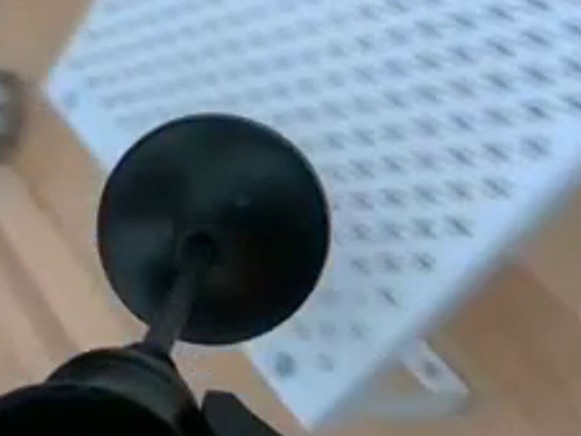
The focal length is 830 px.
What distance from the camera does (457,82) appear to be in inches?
11.38

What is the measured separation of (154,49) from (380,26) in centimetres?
10.5

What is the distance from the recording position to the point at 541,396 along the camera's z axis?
394 millimetres

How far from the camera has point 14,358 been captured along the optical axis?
57.9cm

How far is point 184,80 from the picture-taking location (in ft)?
1.148

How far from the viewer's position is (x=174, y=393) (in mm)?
102

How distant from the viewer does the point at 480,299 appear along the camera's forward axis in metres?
0.415

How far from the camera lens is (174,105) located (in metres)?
0.351

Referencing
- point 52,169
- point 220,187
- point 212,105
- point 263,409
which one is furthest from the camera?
point 52,169

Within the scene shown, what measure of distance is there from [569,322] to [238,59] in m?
0.187

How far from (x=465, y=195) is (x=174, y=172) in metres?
0.131

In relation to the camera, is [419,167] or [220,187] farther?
[419,167]

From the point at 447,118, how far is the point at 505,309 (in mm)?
149

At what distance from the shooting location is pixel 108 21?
14.92 inches

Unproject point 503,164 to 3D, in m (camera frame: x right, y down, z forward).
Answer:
(0.063, -0.016, 0.277)

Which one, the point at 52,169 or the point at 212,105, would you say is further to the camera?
the point at 52,169

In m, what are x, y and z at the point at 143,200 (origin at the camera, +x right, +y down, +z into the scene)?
(-0.032, -0.004, 0.176)

